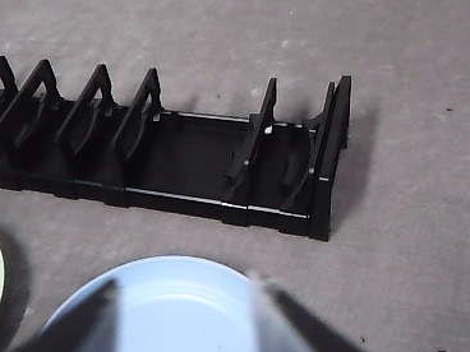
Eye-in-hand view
Determine how far the end effector tips are from the rack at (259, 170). Give it in inches. Answer in a sentence.
Answer:
The distance from the fingertips to the rack is 15.4 inches.
